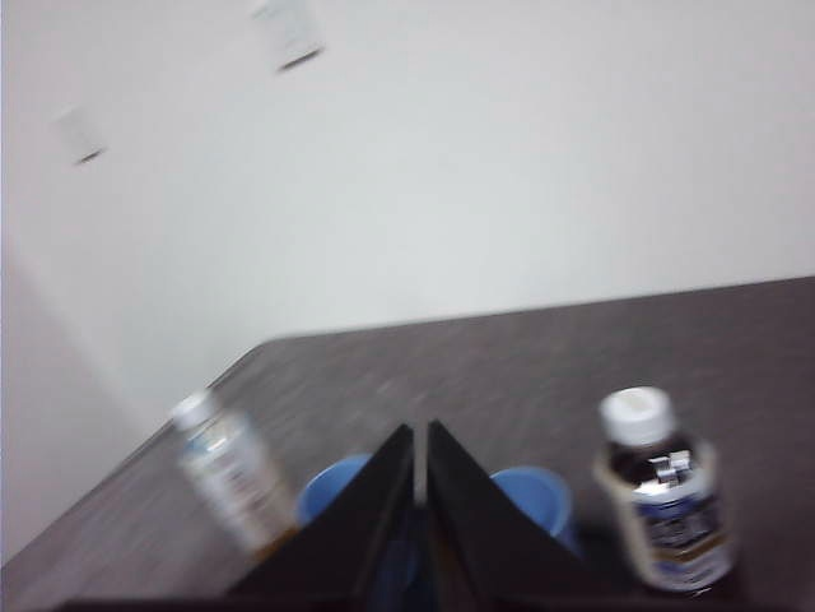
Vertical gripper aim correction toward the dark bottle at (660, 497) (wrist cam) = Down.
approach-axis distance from the gripper tips to the dark bottle at (660, 497) = 137 mm.
required lateral move for the dark bottle at (660, 497) = Right.
